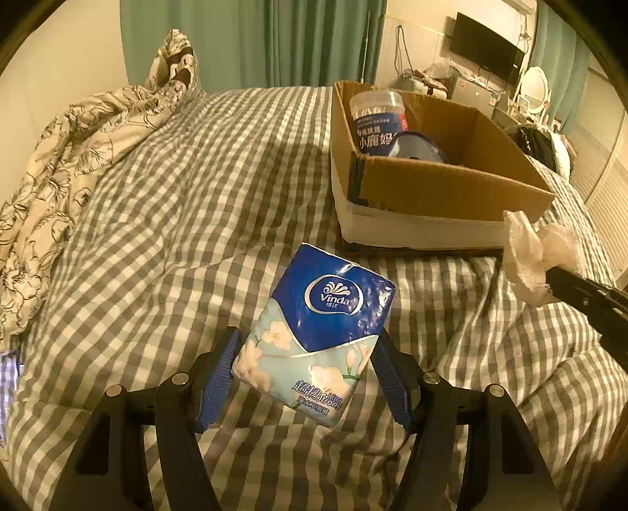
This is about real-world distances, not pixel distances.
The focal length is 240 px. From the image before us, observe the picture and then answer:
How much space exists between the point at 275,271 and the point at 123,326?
0.133 metres

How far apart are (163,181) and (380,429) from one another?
1.044ft

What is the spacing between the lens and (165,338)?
0.142 m

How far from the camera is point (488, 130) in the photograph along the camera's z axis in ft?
0.667

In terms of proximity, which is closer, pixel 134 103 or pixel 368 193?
pixel 368 193

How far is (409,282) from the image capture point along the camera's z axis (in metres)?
0.198

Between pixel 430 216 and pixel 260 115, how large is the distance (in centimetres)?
32.3

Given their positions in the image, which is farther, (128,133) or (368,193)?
(128,133)

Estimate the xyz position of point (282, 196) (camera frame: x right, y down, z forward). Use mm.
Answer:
(-24, -77, 252)

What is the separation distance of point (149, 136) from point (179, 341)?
0.326m

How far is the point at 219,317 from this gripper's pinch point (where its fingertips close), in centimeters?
7.4

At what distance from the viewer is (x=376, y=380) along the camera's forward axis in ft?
0.499

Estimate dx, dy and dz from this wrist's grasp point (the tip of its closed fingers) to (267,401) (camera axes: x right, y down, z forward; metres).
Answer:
(-0.025, 0.053, 0.011)

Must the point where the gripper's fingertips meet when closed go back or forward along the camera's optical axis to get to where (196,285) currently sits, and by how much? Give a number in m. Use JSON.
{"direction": "forward", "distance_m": 0.046}

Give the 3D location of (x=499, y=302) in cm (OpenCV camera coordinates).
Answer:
(17.5, 3.0, 16.4)

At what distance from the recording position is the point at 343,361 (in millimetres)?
88

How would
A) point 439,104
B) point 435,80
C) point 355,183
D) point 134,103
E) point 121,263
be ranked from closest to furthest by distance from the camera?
point 355,183 < point 121,263 < point 439,104 < point 134,103 < point 435,80

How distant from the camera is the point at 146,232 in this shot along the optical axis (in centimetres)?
20.2

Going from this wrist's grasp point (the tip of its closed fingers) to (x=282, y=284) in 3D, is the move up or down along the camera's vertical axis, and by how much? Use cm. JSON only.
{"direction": "up", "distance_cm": 2.8}

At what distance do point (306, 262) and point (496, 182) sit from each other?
0.150 m

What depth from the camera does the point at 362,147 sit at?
0.727ft

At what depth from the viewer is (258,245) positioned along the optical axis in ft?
0.706

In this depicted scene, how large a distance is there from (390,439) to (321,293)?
0.411 ft

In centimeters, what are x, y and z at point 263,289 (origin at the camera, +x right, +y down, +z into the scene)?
(-3.2, 1.6, 18.5)

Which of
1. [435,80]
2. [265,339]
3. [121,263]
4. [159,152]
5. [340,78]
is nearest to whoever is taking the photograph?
[265,339]

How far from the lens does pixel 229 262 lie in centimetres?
18.7

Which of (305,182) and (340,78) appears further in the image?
(340,78)
